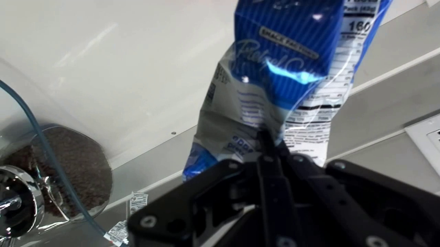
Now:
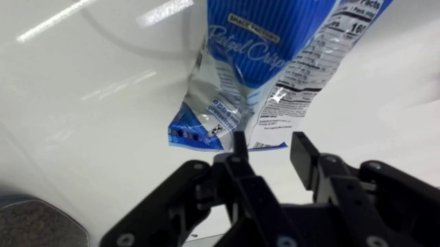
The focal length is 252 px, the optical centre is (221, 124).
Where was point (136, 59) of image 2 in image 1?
[92, 11]
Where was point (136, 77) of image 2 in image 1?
[96, 23]
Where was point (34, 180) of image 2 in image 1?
[53, 111]
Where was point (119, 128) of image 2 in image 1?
[96, 60]
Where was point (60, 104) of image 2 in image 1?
[55, 51]
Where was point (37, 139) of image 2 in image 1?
[47, 79]
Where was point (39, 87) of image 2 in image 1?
[39, 42]
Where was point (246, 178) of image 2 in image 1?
on the gripper
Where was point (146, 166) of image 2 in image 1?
[123, 84]
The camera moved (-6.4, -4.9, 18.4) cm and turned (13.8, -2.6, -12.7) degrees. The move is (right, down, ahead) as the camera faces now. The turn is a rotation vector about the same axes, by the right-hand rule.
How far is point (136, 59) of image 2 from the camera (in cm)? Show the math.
Same point in image 1: (92, 11)
Lens distortion: small
Without the rotation = (92, 11) rotated by (-13.8, 2.6, 12.7) degrees = (135, 58)
Shift in x = 135 - 136 = -1 px, too small to triangulate
Estimated depth: about 21.5 cm
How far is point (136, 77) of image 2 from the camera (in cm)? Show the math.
Same point in image 1: (96, 23)
Lens distortion: small
Without the rotation = (96, 23) rotated by (-13.8, 2.6, 12.7) degrees = (135, 68)
Shift in y = 68 - 77 = -9 px, too small to triangulate
Estimated depth: about 22.6 cm
